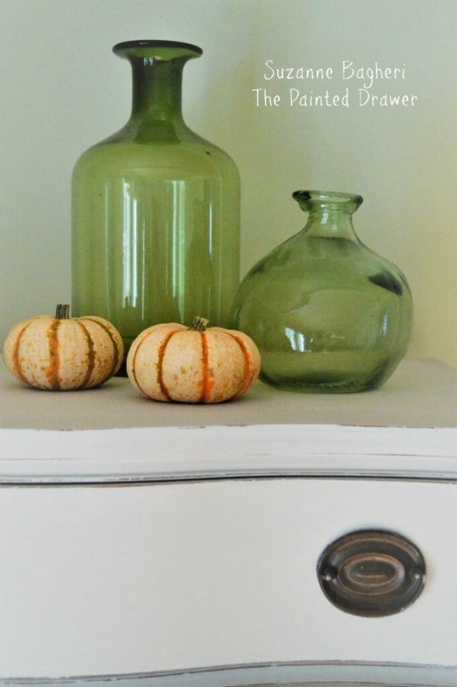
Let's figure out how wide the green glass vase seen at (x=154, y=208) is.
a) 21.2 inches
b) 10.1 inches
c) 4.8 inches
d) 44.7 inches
c)

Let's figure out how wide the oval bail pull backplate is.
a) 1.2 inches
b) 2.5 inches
b)

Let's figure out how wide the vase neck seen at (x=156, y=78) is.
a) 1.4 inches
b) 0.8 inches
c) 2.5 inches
a)

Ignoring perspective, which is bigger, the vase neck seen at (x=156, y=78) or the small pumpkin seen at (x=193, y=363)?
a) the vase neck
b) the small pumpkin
b)

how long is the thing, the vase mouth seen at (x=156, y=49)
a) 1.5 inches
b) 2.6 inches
b)

